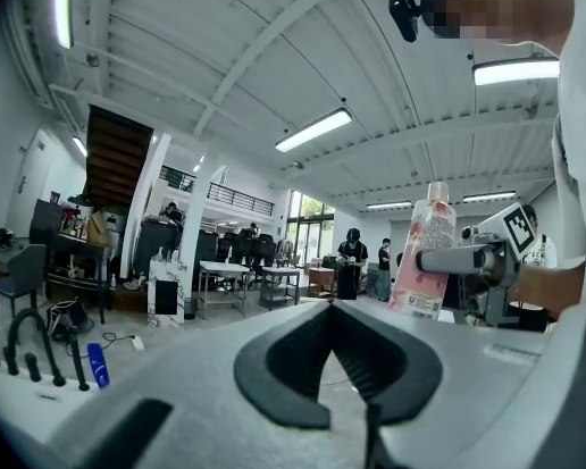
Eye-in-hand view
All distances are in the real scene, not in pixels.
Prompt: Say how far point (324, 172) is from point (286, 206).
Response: 2.53 m

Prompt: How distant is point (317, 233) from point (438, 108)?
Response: 4.66 m

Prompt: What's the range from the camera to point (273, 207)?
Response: 6.04 m

